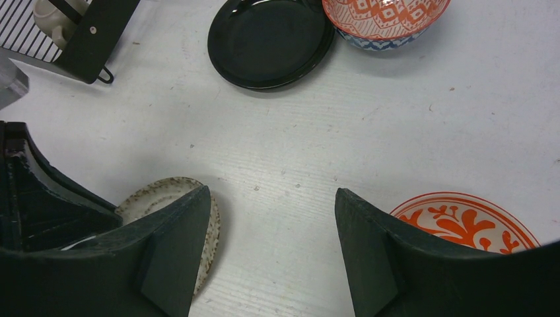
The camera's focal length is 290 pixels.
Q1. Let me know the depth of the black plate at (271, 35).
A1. about 34.0 centimetres

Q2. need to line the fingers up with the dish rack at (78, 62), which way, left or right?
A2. left

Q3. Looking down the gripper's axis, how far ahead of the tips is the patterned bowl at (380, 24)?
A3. about 22.9 centimetres

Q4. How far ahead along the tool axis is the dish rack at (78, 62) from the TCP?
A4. about 22.0 centimetres

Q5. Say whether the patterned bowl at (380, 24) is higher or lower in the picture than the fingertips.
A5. higher

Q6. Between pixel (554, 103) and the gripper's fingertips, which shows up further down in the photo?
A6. the gripper's fingertips

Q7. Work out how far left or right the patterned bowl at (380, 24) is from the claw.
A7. 11.5 centimetres right

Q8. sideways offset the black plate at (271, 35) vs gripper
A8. 0.5 centimetres left

